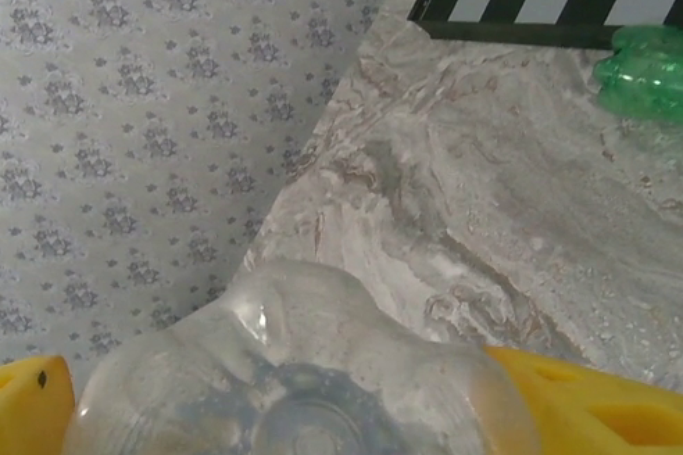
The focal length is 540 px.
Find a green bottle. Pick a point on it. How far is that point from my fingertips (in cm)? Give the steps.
Where the fingertips would meet: pixel (271, 377), depth ≈ 9.3 cm
Green bottle: pixel (654, 78), depth ≈ 33.3 cm
Ahead = object depth − fingertip depth = 33.3 − 9.3 = 24.0 cm
Right of the fingertips ≈ 24.0 cm
Down from the fingertips ≈ -9.4 cm
Distance = √(ahead² + right² + down²) = √(24.0² + 24.0² + (-9.4)²) = 35.2 cm
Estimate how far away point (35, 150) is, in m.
0.641
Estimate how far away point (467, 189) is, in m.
0.487
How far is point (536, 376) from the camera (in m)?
0.078
